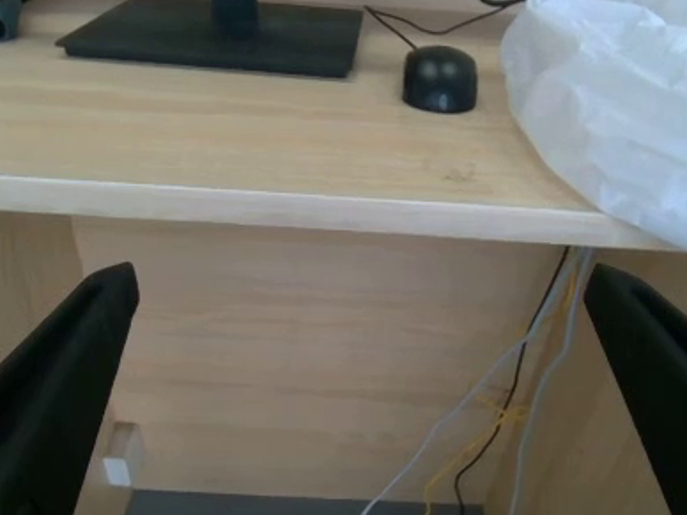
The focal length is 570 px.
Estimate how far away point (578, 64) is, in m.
0.284
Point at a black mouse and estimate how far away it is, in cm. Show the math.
Position in the image: (439, 73)
Opposite edges: (404, 79), (477, 79)
Span in pixels = 477 - 404 = 73 px
Physical span ≈ 5.0 cm
Distance from the camera = focal length * physical span / span in pixels = 570 * 5.0 / 73 = 39.0 cm
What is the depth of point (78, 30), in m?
0.470
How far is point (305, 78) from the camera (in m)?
0.432
